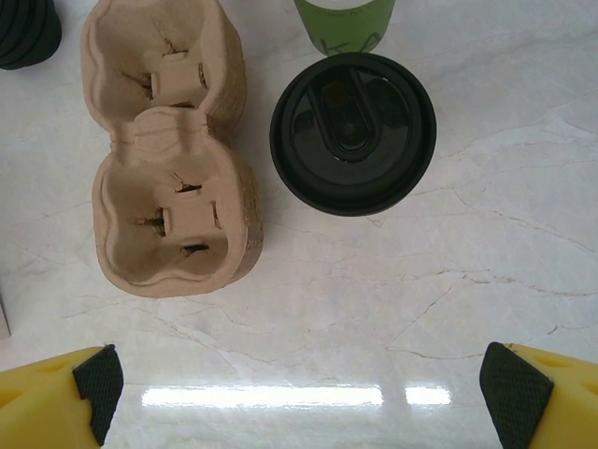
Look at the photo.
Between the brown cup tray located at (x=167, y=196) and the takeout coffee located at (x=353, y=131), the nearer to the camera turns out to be the takeout coffee.
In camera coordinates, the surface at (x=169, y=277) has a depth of 9.3 inches.
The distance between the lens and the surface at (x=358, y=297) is 11.8 inches.
